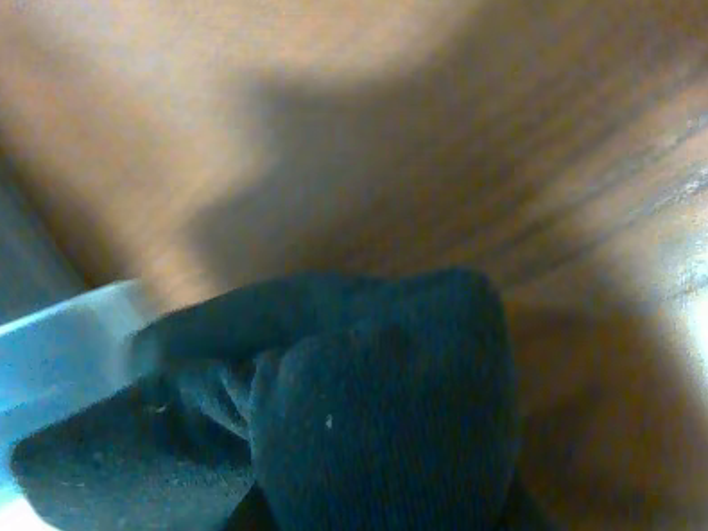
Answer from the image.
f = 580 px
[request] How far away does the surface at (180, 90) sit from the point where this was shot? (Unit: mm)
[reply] Roughly 164 millimetres from the viewpoint.
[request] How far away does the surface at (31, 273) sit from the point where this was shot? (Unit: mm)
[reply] Roughly 215 millimetres from the viewpoint.
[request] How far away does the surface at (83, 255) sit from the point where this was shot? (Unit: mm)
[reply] Roughly 221 millimetres from the viewpoint.
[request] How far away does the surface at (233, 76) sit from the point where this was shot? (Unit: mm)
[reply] Roughly 152 millimetres from the viewpoint.
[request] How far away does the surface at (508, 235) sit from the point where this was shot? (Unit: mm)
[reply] Roughly 130 millimetres from the viewpoint.
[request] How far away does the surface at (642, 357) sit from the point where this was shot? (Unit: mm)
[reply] Roughly 124 millimetres from the viewpoint.
